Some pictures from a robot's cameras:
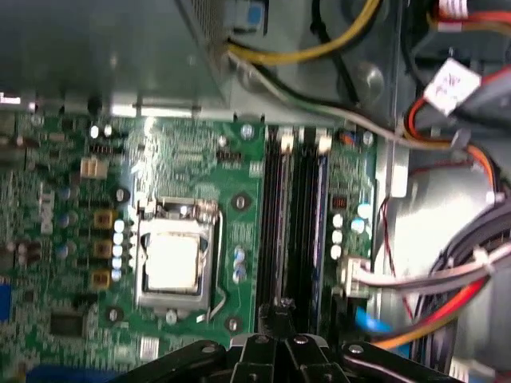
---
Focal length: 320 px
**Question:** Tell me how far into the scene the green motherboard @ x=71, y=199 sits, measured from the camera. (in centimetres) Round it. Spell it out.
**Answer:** twenty centimetres

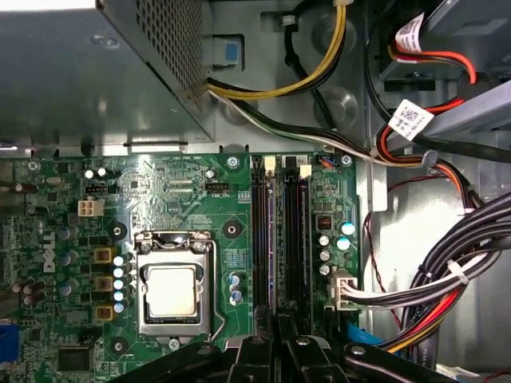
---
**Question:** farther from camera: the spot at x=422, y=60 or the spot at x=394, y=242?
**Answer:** the spot at x=394, y=242

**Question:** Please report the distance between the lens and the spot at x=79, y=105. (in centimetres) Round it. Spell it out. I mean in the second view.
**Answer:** thirteen centimetres

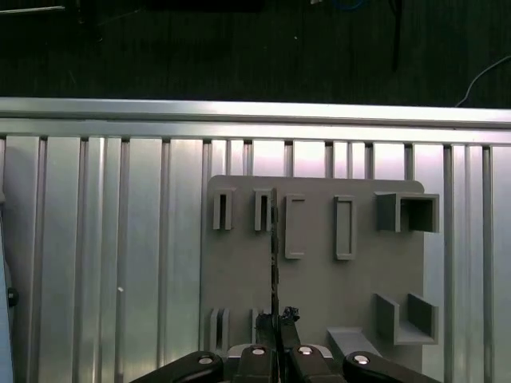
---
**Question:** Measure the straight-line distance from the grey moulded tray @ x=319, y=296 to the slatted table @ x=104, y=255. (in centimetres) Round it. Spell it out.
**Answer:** twenty-one centimetres

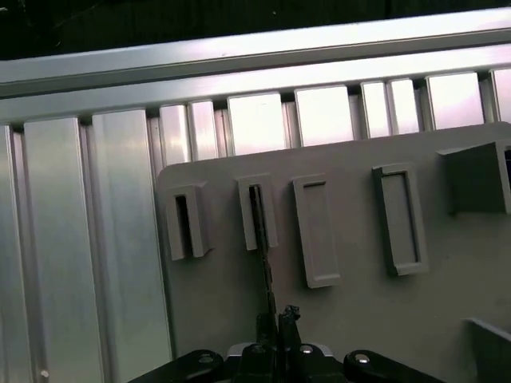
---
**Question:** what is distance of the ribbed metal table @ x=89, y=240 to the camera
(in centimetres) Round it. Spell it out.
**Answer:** eighteen centimetres

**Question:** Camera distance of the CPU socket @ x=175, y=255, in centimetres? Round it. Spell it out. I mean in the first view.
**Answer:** nineteen centimetres

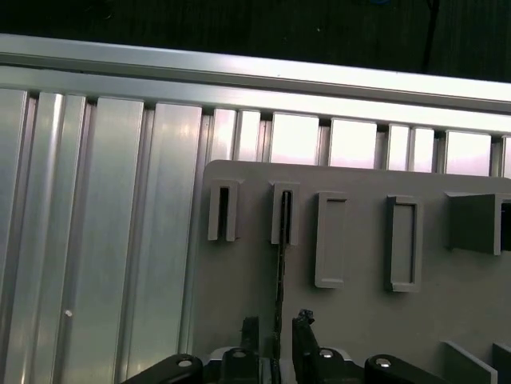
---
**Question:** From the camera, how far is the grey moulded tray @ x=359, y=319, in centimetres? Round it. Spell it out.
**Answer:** twenty centimetres

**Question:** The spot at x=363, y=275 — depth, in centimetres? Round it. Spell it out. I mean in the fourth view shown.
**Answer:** eighteen centimetres

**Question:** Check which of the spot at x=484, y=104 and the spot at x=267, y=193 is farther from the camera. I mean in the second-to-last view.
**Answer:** the spot at x=484, y=104

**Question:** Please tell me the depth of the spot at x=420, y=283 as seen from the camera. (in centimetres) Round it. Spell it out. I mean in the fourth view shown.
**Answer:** eighteen centimetres

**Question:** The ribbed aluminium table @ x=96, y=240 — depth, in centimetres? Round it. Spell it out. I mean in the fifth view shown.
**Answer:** twenty-one centimetres

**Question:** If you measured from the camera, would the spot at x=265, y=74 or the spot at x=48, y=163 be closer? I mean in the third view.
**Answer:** the spot at x=48, y=163

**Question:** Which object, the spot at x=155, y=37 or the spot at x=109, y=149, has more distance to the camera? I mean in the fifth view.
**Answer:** the spot at x=155, y=37

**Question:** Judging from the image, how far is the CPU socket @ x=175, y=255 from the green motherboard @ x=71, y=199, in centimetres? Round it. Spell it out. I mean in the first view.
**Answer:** eight centimetres

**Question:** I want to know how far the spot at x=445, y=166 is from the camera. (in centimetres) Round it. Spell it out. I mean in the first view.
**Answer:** twenty centimetres

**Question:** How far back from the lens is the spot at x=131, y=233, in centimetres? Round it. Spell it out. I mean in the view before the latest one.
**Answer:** eighteen centimetres

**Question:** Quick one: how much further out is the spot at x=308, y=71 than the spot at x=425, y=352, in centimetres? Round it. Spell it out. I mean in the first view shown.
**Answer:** six centimetres

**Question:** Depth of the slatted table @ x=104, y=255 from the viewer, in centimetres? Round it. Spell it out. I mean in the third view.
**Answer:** thirty centimetres

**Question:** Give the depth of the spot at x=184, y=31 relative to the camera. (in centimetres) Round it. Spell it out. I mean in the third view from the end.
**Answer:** one hundred twelve centimetres

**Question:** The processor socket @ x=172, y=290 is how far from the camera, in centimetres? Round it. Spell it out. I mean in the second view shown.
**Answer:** twenty centimetres

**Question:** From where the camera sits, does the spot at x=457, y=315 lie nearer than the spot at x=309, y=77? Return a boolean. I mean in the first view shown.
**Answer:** true

